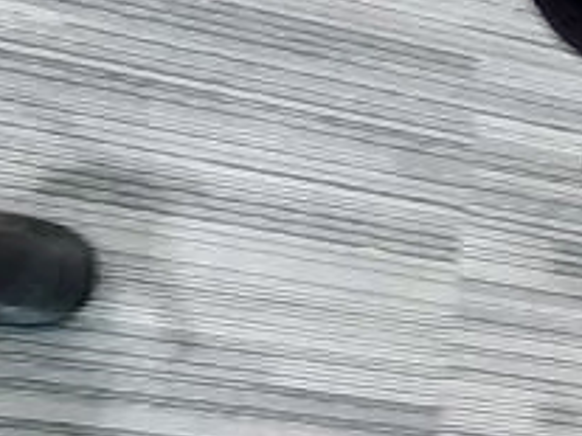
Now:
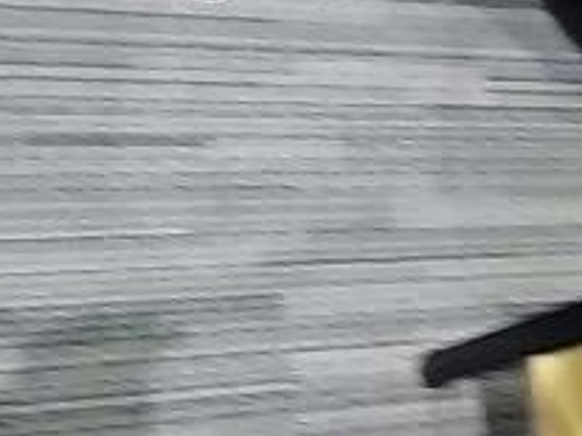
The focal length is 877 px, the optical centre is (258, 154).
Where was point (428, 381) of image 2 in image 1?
out of view
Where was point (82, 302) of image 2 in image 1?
[301, 15]
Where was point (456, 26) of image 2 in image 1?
out of view
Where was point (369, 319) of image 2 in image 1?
[551, 98]
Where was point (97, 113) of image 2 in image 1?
out of view
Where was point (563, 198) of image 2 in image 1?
out of view
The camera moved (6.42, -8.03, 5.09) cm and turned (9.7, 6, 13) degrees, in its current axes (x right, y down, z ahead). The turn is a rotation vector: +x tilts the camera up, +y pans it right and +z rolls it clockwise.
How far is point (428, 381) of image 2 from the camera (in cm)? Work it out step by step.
Match in image 1: out of view, so can't triangulate
Depth by eye ≈ 57.5 cm
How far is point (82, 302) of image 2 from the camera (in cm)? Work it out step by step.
Match in image 1: (301, 15)
Lens distortion: small
With the camera's turn undone = (301, 15) rotated by (-9.7, -6, -13) degrees = (194, 168)
Shift in y = 168 - 302 = -134 px
Pixels from centre = 168 - 154 = 14 px
Depth = (focal length × move down - pixels from centre × move ahead) / shift = (877 × (-8.03) - 14 × 5.09) / (-134) = (-7042.31 - 71.26) / (-134) = -7113.57 / (-134) = 53.1 cm
